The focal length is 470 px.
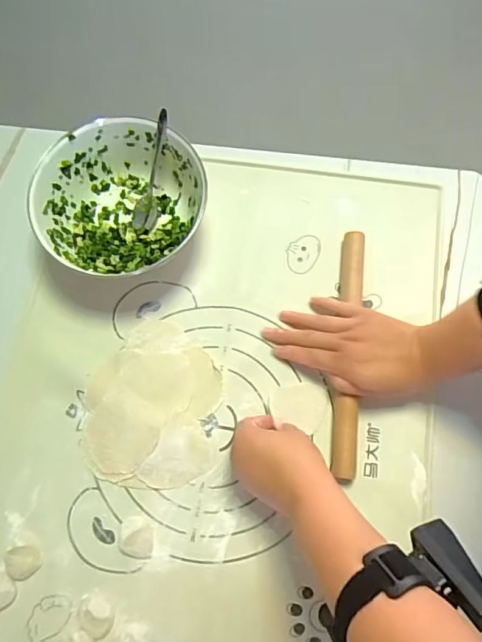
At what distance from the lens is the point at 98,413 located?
537 millimetres

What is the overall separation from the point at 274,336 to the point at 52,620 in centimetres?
38.0

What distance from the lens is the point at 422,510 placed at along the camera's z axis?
0.497 meters

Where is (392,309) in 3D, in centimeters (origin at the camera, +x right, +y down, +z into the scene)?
(20.5, -1.6, 63.1)

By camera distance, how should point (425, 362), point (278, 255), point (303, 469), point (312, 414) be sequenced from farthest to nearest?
1. point (278, 255)
2. point (312, 414)
3. point (425, 362)
4. point (303, 469)

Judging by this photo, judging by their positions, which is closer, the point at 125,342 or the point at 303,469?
the point at 303,469

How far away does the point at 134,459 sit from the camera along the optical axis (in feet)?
1.684

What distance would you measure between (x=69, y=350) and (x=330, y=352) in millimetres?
311

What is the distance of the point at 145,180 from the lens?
613 millimetres

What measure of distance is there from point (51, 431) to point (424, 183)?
0.555 m

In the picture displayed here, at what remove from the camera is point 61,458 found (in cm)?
53.0

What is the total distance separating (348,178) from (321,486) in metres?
0.400

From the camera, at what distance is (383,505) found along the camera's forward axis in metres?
0.501

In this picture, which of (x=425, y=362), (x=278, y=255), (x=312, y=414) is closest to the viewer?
(x=425, y=362)

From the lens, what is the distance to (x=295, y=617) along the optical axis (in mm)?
479

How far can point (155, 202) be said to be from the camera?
23.76 inches

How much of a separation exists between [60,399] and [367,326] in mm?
364

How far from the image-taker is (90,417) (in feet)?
1.764

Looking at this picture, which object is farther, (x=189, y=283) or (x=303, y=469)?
(x=189, y=283)

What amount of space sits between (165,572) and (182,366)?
22.0 cm

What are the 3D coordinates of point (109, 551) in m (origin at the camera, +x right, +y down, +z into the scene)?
(-0.142, 0.248, 0.501)

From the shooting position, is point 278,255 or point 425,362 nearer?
point 425,362

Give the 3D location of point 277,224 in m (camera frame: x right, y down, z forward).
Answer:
(0.046, -0.123, 0.594)
